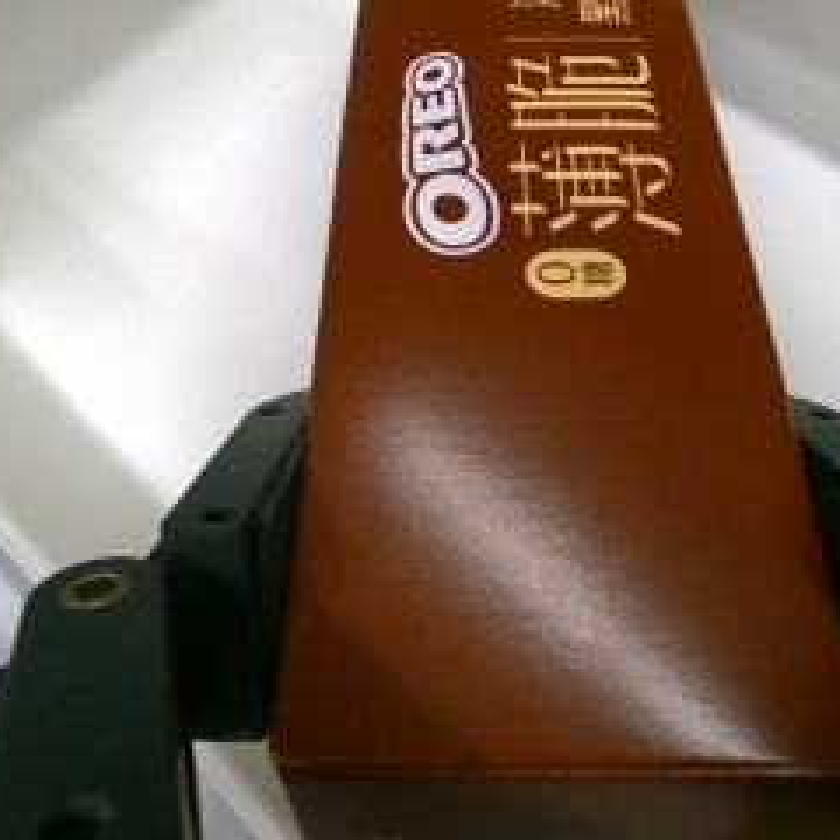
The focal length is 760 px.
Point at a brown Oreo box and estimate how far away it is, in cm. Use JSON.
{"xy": [568, 673], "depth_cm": 7.2}
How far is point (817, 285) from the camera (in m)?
0.166
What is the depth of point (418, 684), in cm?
7.2
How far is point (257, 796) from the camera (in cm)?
11.6
